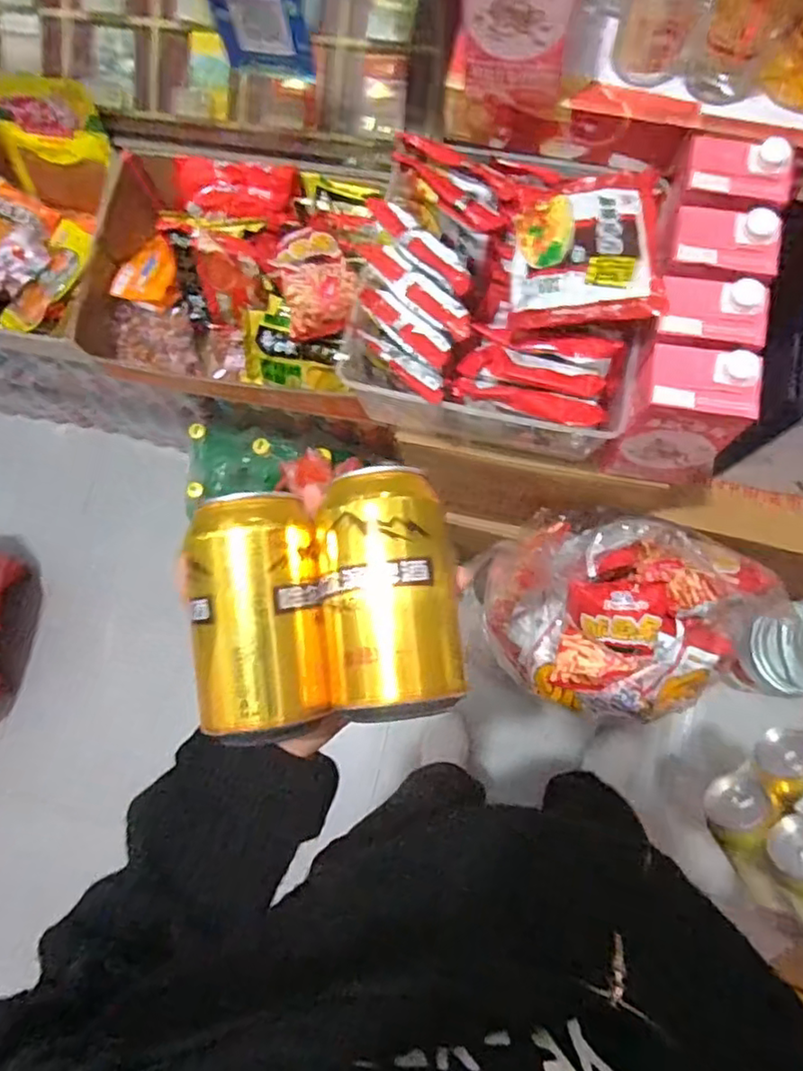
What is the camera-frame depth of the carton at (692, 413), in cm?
62.6
